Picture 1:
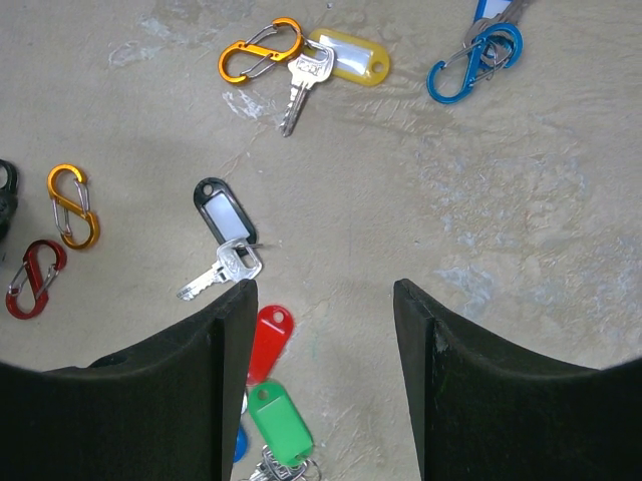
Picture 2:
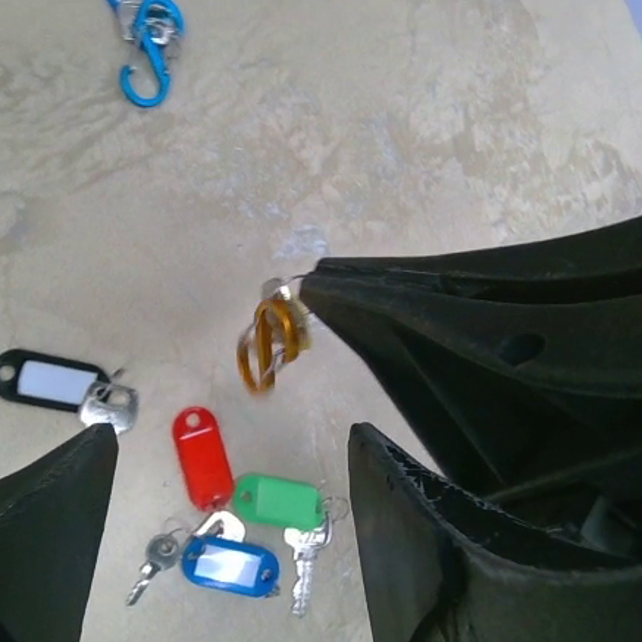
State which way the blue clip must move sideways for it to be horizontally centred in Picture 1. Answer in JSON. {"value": "left"}
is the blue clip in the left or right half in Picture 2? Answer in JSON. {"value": "left"}
